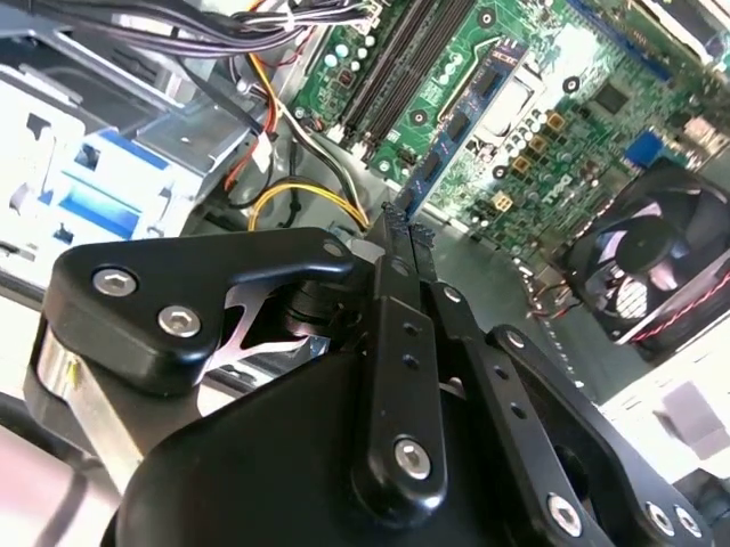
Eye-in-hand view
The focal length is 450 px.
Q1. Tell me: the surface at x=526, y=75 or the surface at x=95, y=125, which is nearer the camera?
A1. surface at x=95, y=125

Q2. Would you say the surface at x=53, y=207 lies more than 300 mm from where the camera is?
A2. Nope.

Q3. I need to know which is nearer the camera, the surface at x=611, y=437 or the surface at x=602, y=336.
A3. surface at x=611, y=437

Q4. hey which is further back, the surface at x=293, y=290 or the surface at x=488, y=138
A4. surface at x=488, y=138

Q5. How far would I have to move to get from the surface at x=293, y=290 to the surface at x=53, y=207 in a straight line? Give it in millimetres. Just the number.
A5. 152

